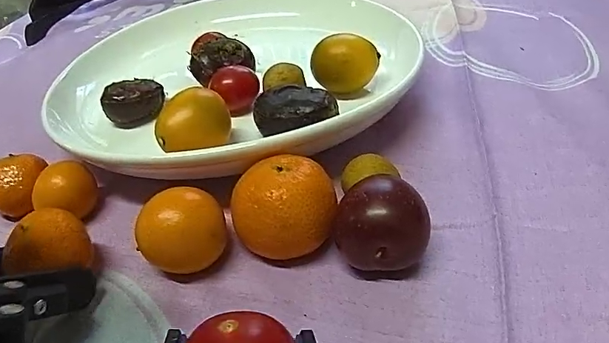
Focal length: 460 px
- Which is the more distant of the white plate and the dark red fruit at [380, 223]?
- The white plate, it's more distant.
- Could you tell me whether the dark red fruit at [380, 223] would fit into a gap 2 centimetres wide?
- Nope
